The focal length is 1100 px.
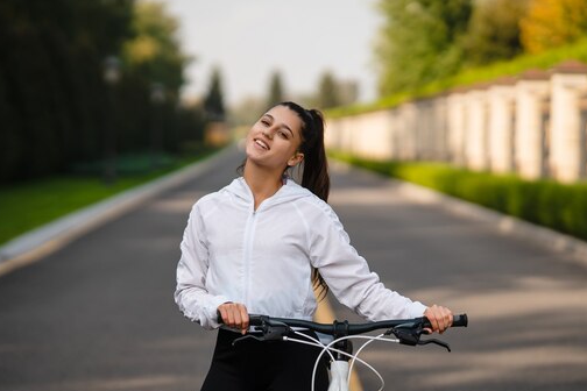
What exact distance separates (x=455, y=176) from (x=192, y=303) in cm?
2660

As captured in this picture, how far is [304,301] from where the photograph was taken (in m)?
3.62

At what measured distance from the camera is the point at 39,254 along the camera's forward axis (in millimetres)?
15749

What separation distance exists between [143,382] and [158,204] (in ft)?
67.6

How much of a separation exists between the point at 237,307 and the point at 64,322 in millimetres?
6966

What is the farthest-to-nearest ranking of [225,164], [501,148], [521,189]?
1. [225,164]
2. [501,148]
3. [521,189]

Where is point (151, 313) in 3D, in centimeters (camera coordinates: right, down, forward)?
(-136, 114, 1048)

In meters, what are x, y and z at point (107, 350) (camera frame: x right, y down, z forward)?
(-1.45, 1.22, 8.54)

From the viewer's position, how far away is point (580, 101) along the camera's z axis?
92.1 feet

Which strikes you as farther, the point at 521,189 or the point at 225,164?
the point at 225,164

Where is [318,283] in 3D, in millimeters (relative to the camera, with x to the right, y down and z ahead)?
(91, 321, 3999)

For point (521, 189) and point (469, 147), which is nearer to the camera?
point (521, 189)

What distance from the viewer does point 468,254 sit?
1597cm

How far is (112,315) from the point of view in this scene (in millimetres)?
10295

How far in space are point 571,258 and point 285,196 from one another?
1274 centimetres

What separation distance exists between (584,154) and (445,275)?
17357 mm

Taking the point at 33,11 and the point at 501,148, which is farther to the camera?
the point at 33,11

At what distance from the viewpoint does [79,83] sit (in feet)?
153

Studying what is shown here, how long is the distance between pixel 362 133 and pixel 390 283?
221ft

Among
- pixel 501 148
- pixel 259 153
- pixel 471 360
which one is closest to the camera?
pixel 259 153

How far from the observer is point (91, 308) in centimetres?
1073

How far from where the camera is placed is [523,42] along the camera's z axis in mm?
56288

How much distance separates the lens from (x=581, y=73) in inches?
979
